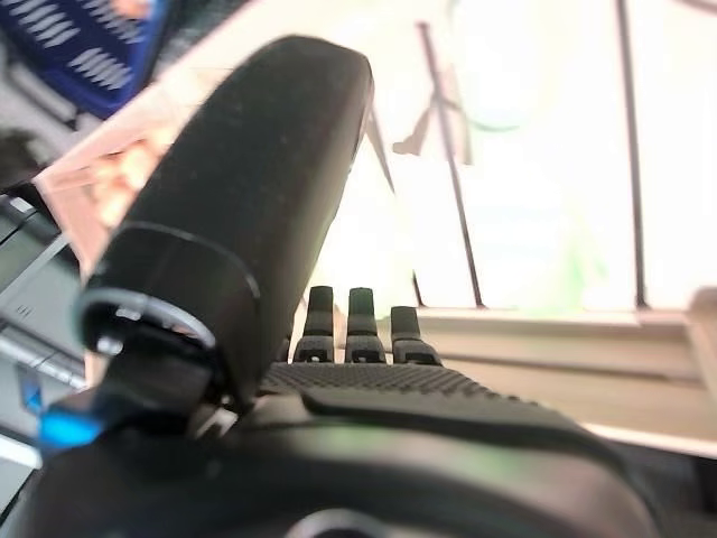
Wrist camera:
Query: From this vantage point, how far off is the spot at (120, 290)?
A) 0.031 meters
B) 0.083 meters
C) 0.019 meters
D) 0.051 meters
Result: D
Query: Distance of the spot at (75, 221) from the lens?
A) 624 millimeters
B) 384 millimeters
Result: A
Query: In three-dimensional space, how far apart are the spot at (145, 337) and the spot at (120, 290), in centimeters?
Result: 0.9 centimeters
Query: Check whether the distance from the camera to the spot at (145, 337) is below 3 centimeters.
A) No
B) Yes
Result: A
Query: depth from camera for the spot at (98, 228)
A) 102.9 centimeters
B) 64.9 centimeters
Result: B
